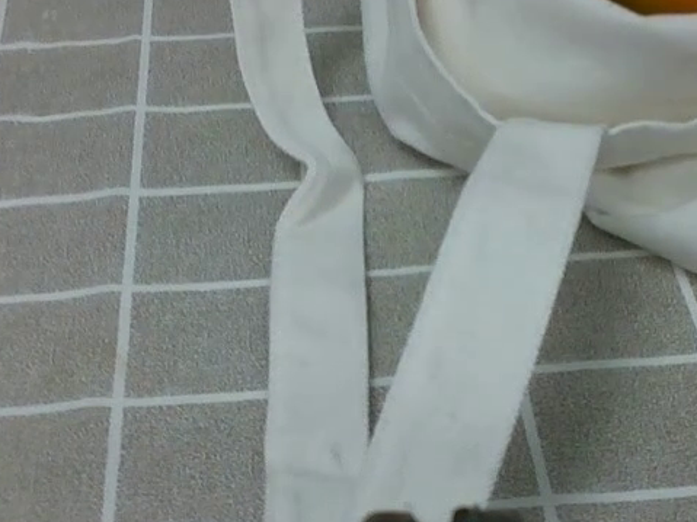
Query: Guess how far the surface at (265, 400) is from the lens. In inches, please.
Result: 12.2 in.
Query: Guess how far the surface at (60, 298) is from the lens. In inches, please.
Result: 13.3 in.
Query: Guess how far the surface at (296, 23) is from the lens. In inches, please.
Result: 14.5 in.
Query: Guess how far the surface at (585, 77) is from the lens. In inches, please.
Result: 12.2 in.
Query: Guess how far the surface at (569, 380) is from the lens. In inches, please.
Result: 12.0 in.
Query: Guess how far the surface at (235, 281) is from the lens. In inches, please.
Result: 13.4 in.
